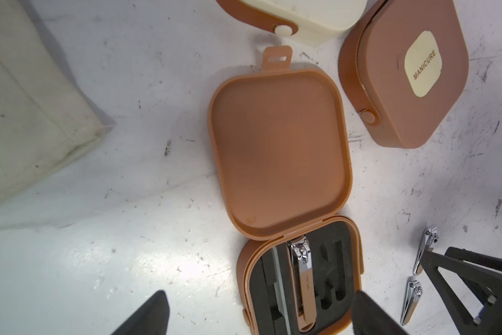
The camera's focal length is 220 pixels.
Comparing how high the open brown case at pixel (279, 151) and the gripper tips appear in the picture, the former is higher.
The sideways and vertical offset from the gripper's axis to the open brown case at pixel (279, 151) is 1.2 cm to the right and 3.4 cm up.
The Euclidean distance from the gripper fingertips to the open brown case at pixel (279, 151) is 9.9 cm.
